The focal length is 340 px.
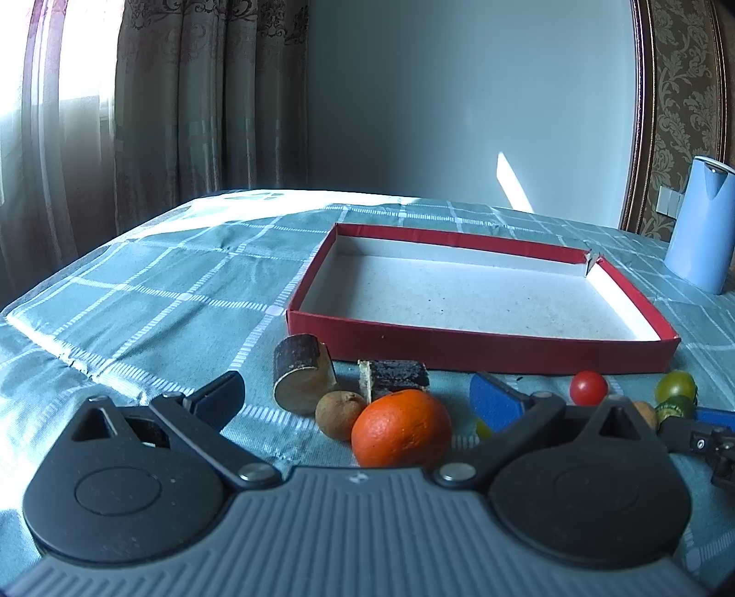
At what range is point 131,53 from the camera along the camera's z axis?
1.897 ft

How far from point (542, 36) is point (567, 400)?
1.217m

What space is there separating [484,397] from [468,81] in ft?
3.906

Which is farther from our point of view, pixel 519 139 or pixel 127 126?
pixel 519 139

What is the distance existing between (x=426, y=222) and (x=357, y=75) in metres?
0.938

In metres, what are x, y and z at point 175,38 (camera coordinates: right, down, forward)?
(-0.484, -0.669, 0.621)

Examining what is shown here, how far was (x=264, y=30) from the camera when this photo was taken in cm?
92.4

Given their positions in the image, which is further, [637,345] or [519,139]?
[519,139]

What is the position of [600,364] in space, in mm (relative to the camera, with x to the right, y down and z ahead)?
(172, 53, 195)

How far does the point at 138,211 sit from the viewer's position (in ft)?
2.570

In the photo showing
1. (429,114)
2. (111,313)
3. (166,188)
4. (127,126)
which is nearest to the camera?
(111,313)

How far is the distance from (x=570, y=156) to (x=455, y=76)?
0.478 m

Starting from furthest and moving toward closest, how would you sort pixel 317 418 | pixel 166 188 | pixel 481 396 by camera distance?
pixel 166 188 > pixel 317 418 > pixel 481 396

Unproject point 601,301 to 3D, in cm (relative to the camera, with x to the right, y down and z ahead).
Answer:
(26.5, 1.1, 30.5)

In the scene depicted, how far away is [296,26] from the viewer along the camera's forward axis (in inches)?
41.57

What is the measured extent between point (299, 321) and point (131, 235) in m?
0.398

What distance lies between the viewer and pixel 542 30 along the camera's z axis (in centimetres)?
78.2

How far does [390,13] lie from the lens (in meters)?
0.961

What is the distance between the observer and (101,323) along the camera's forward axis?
0.756 ft

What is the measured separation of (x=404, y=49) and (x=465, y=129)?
37.8 centimetres

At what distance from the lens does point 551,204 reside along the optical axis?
3.330 ft

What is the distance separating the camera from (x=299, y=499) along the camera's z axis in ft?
0.171

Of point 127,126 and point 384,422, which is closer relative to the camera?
point 384,422
